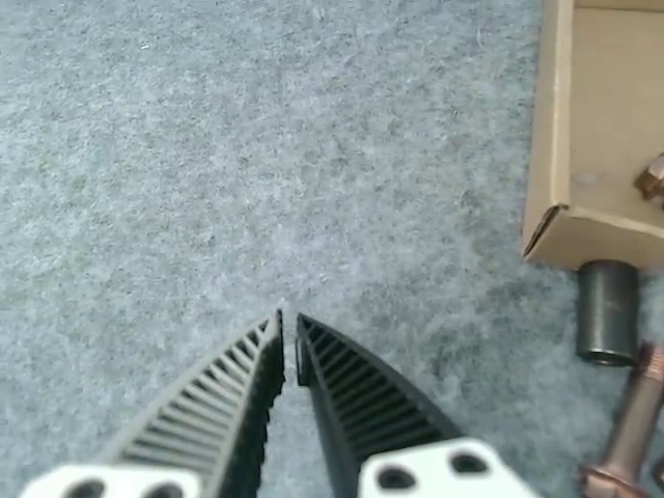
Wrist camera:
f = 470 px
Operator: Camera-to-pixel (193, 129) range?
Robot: 25.0 cm
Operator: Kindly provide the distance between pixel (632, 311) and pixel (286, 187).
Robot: 14.9 cm
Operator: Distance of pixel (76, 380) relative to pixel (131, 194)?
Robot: 9.2 cm
